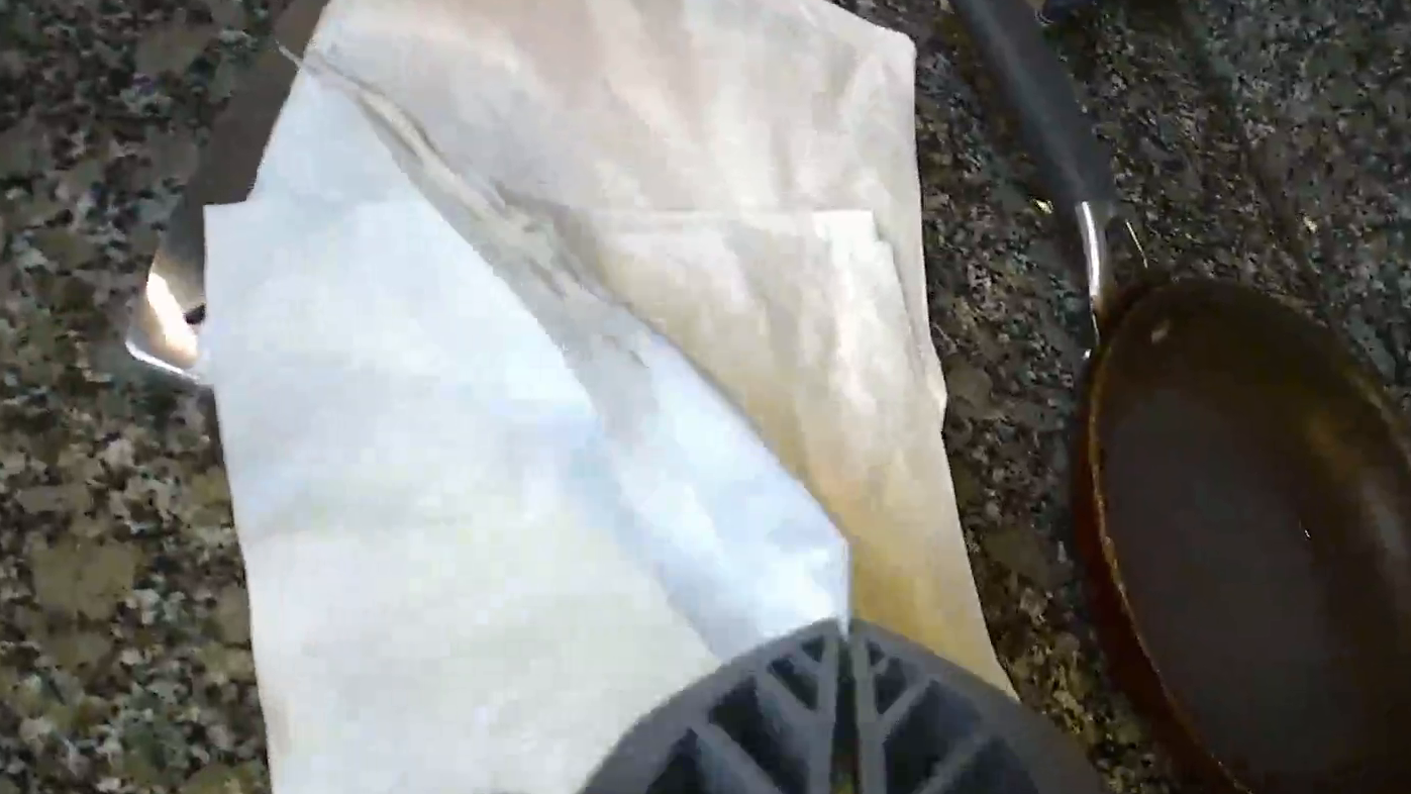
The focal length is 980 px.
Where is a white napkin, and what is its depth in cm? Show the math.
Location: (622, 212)
Edges: (223, 439), (928, 337)
Size in pixels = √((928 − 223)² + (439 − 337)²) = 712 px
Real size ≈ 17.2 cm
Distance from the camera = focal length × real size / size in pixels = 980 × 17.2 / 712 = 23.7 cm
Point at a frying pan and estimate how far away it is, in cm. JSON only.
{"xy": [1287, 602], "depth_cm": 35.3}
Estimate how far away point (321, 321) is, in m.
0.189
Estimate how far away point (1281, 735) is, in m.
0.318
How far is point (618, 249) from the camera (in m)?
0.237
